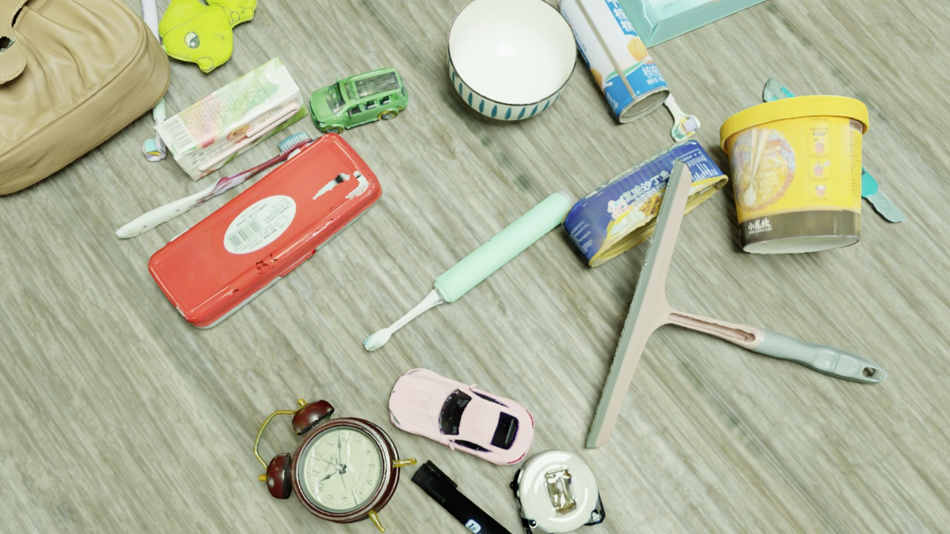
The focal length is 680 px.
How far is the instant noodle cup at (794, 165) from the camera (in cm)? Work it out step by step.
Edges: (794, 96), (793, 253)
Physical span ≈ 13.7 cm
Apparent span = √((794 − 793)² + (253 − 96)²) = 157 px
Depth = focal length × physical span / apparent span = 680 × 13.7 / 157 = 59.3 cm
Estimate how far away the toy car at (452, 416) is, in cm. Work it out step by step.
Edges: (391, 390), (532, 443)
Physical span ≈ 12.3 cm
Apparent span = √((532 − 391)² + (443 − 390)²) = 151 px
Depth = focal length × physical span / apparent span = 680 × 12.3 / 151 = 55.4 cm
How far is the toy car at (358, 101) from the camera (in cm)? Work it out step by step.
Edges: (310, 114), (405, 87)
Physical span ≈ 9.0 cm
Apparent span = √((405 − 310)² + (114 − 87)²) = 99 px
Depth = focal length × physical span / apparent span = 680 × 9.0 / 99 = 61.8 cm
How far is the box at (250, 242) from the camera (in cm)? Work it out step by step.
Edges: (169, 301), (366, 163)
Physical span ≈ 20.7 cm
Apparent span = √((366 − 169)² + (301 − 163)²) = 241 px
Depth = focal length × physical span / apparent span = 680 × 20.7 / 241 = 58.4 cm
